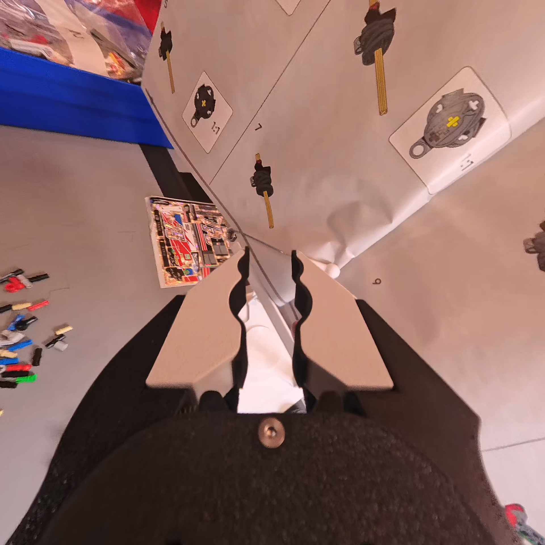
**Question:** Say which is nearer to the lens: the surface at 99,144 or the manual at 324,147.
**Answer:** The manual at 324,147

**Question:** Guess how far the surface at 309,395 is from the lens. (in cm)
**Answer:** 22.7 centimetres

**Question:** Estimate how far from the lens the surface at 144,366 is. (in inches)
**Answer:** 2.6 inches

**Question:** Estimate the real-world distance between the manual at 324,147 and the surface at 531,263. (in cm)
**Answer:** 12.1 centimetres

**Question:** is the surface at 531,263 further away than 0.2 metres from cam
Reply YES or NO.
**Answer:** NO

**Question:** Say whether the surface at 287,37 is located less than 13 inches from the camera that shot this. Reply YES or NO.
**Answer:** YES

